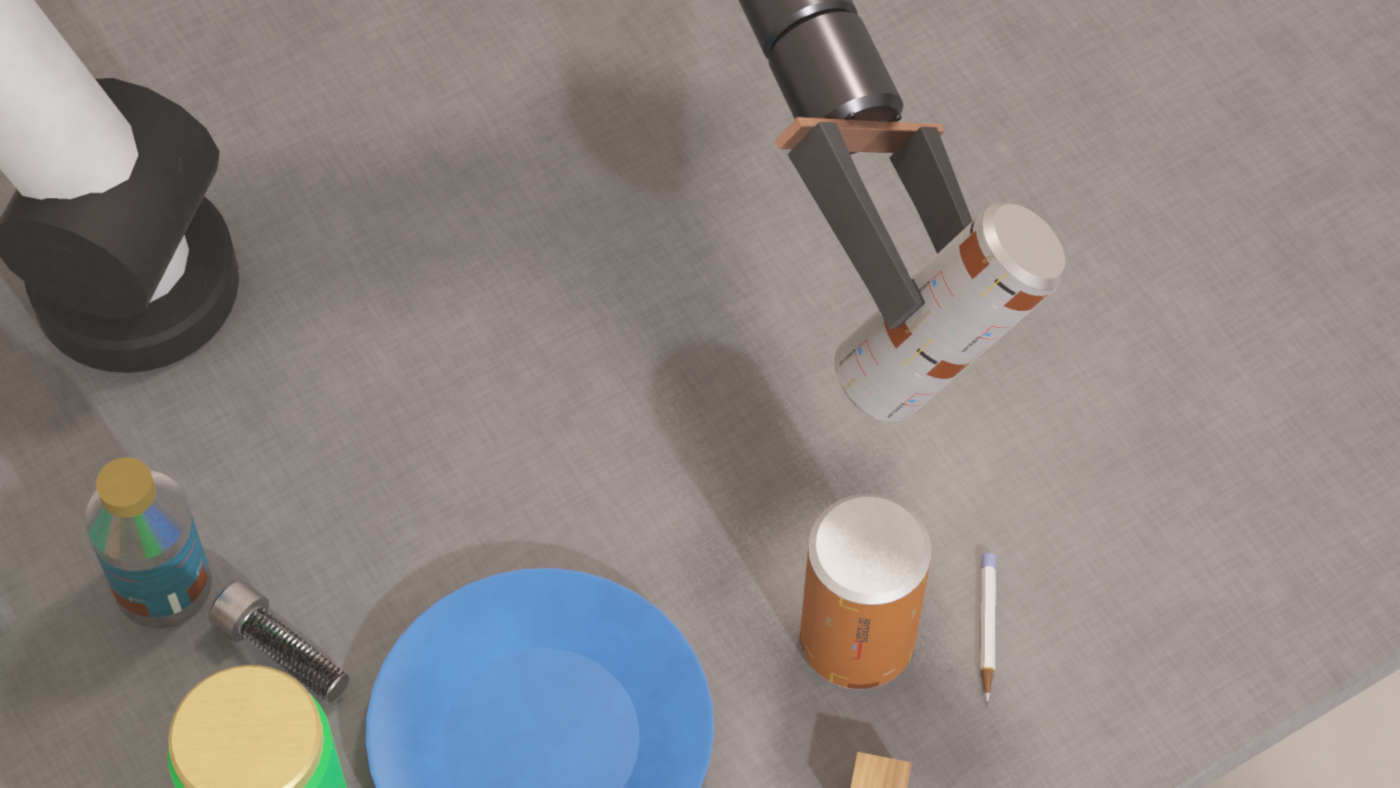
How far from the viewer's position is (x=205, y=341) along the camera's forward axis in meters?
1.64

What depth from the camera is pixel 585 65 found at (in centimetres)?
175.4

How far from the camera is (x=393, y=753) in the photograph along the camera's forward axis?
1.50m

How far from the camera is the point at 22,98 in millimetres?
1468

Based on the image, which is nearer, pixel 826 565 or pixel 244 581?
pixel 826 565

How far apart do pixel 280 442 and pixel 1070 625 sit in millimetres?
479

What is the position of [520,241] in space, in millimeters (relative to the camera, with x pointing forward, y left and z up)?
(1686, 112, 95)

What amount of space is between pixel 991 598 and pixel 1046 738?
0.289ft

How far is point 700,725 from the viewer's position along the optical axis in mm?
1506

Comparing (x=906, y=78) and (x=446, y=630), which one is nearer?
(x=446, y=630)

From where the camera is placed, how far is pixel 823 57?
4.662 ft

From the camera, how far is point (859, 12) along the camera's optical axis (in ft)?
5.83

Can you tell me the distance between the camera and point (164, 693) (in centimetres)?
153.5

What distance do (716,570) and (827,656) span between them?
100 mm

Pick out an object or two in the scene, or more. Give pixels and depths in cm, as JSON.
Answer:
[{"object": "bolt", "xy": [274, 639], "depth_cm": 152.6}, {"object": "can", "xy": [864, 590], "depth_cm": 143.5}]

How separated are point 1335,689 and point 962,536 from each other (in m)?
0.23

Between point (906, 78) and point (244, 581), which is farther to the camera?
point (906, 78)

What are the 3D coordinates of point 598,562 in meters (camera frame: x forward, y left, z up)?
(1.577, 0.059, -0.098)
